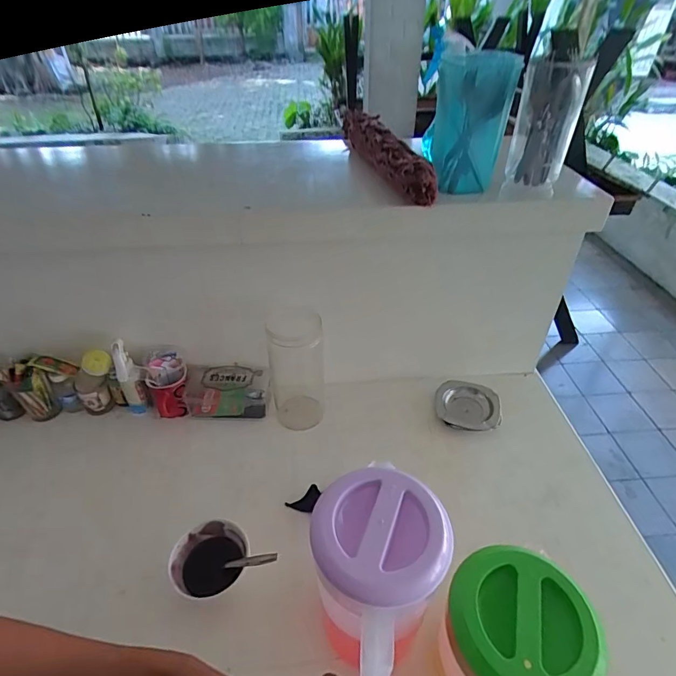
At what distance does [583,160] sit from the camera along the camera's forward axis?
1.701 metres

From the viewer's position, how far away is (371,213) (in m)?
0.644

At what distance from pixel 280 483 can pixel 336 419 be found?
0.169 m

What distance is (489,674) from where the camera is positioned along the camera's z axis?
0.375 metres

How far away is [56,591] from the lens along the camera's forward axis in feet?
1.844

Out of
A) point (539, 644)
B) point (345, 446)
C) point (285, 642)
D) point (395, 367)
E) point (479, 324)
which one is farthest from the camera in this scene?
point (395, 367)

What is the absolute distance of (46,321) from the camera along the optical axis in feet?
2.340

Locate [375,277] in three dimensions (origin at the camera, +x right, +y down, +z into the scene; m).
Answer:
(0.067, -0.108, 0.770)

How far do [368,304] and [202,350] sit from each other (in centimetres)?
32.1

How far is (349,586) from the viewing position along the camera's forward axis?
0.355 m

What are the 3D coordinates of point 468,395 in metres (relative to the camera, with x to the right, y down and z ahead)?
(0.250, 0.110, 0.823)

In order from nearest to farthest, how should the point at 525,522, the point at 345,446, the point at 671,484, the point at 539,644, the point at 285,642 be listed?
the point at 539,644 → the point at 285,642 → the point at 525,522 → the point at 345,446 → the point at 671,484

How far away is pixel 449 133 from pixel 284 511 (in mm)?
615

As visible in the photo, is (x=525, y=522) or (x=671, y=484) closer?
(x=525, y=522)

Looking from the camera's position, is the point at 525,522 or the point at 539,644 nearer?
the point at 539,644

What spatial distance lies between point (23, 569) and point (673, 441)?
85.73 inches

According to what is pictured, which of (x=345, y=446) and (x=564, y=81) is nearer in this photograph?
(x=564, y=81)

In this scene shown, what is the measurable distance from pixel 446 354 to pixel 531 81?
0.503 metres

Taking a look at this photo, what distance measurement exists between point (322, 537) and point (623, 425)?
76.22 inches

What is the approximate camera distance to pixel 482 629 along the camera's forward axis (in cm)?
39.7

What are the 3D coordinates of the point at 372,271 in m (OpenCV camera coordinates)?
(0.060, -0.117, 0.756)

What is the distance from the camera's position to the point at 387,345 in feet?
2.980

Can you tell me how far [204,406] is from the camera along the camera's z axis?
0.780 metres
